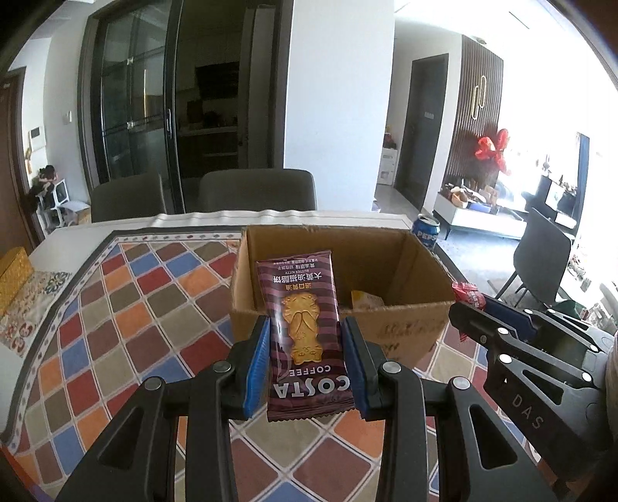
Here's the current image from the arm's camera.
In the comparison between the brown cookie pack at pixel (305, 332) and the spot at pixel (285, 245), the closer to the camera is the brown cookie pack at pixel (305, 332).
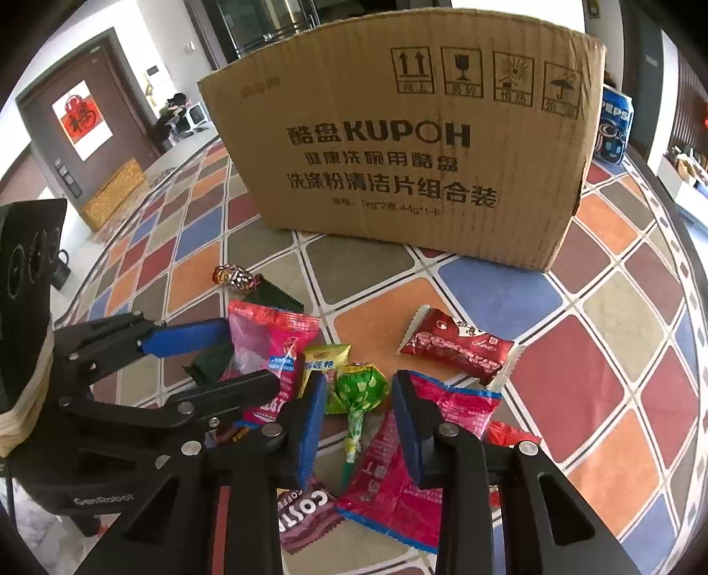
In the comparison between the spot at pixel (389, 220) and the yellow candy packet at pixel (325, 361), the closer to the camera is the yellow candy packet at pixel (325, 361).
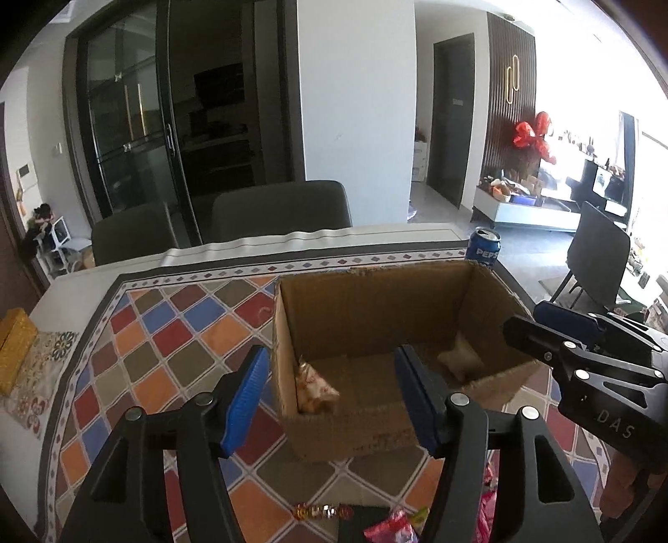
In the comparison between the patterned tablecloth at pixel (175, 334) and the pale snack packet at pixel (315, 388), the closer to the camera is the pale snack packet.
